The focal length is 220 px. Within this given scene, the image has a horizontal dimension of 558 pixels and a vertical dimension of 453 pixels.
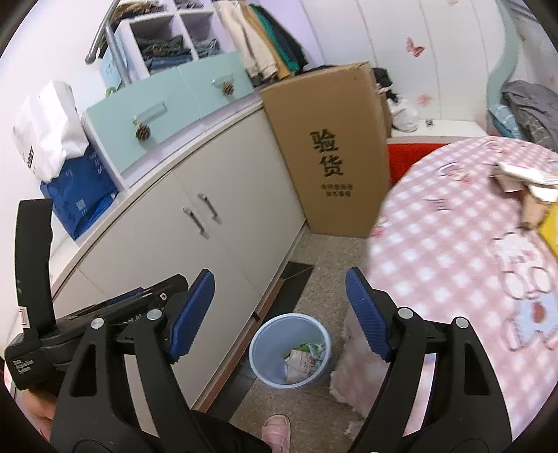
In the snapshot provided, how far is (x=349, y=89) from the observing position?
631mm

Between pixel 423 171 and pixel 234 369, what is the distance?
97.9cm

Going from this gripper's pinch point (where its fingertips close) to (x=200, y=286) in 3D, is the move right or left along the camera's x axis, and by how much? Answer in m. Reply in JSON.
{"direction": "left", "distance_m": 0.040}

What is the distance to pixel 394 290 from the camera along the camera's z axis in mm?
145

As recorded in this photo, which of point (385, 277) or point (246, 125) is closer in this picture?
point (385, 277)

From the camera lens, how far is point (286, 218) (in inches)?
42.03

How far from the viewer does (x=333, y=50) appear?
3.463 ft

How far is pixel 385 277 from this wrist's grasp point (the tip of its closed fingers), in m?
0.091

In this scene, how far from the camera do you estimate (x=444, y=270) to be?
13.6 cm

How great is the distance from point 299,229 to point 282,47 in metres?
0.978

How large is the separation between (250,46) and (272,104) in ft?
1.197

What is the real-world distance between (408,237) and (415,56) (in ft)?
4.517

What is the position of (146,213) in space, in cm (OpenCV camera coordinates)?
(-35.4, -0.3, 48.8)

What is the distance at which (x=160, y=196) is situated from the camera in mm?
523

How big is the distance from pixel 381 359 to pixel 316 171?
892 millimetres

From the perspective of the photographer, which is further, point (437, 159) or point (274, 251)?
point (274, 251)

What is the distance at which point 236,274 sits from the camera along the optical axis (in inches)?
31.23

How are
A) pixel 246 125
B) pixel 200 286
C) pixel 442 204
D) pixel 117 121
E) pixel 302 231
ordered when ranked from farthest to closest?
pixel 302 231
pixel 246 125
pixel 117 121
pixel 442 204
pixel 200 286

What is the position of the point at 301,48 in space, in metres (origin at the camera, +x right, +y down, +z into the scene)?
(0.126, -0.981, 0.986)

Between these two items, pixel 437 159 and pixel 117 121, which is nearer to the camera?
pixel 437 159

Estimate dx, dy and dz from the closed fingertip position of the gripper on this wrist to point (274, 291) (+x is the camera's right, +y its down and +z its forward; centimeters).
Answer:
(-3.0, 33.8, 88.0)

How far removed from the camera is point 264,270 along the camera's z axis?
943 mm

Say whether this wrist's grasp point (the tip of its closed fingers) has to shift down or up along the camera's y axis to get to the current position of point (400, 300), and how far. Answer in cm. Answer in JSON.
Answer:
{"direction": "down", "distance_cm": 2.9}

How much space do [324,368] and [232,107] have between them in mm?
1013

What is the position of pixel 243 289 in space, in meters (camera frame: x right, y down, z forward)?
(-0.151, 0.302, 0.827)

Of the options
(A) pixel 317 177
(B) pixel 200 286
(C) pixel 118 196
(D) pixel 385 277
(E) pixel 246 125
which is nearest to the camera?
(B) pixel 200 286

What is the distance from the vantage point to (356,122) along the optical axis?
28.01 inches
